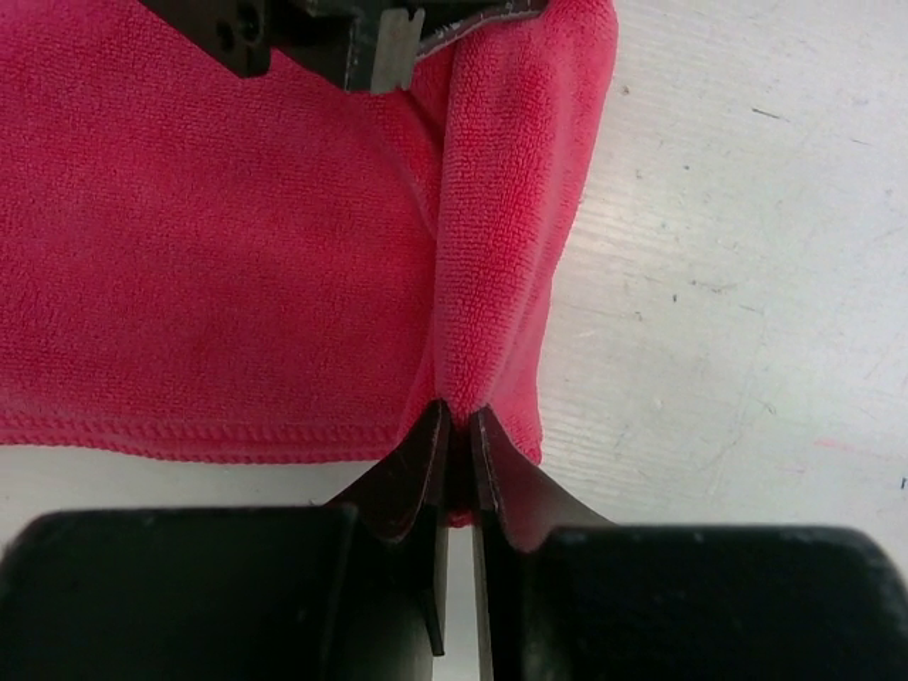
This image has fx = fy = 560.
Prompt: Where along the depth axis is the towel located at column 253, row 268, counting from the camera?
A. 122.4 centimeters
B. 16.3 centimeters
C. 62.5 centimeters
D. 32.0 centimeters
Response: B

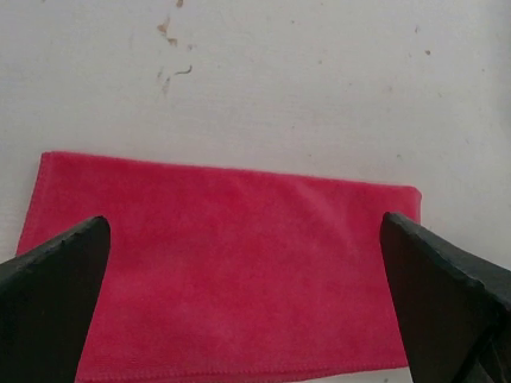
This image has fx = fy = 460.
Prompt: Where along the depth axis is the towel located at column 246, row 276, counting from the camera?
A. 16.8 centimeters
B. 69.0 centimeters
C. 34.0 centimeters
D. 139.7 centimeters
Response: C

